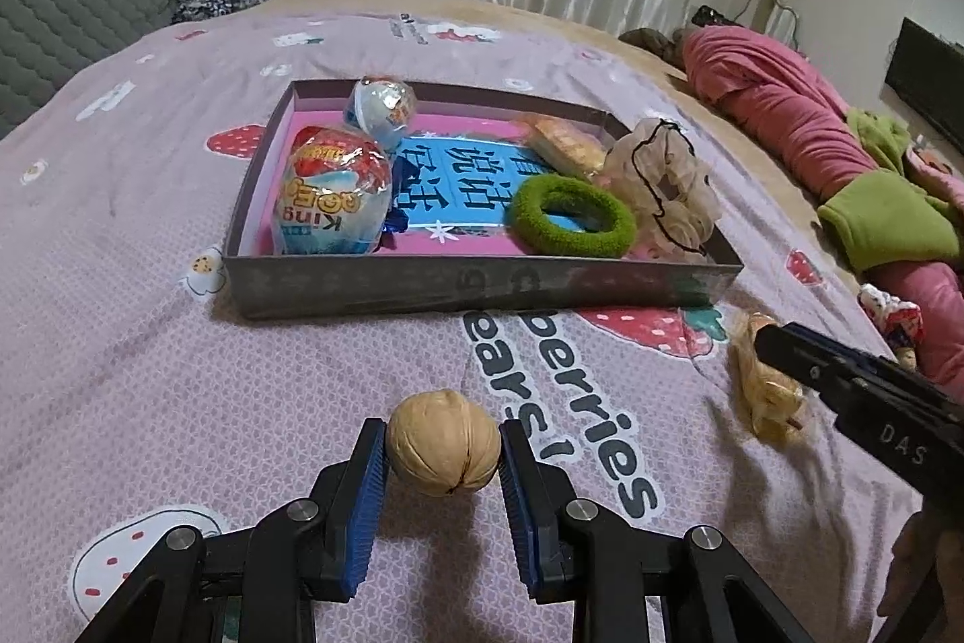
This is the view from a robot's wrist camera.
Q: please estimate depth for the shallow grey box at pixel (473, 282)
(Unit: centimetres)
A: Looks like 19.4 centimetres.
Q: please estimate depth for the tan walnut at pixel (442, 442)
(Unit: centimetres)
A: Looks like 10.1 centimetres.
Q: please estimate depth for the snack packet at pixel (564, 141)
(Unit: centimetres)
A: Looks like 29.2 centimetres.
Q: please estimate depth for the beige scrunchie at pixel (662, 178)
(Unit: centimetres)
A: Looks like 24.8 centimetres.
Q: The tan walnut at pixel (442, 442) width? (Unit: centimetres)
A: It's about 3.1 centimetres across.
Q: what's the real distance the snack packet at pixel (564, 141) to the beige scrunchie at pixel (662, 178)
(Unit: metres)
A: About 0.084 metres.
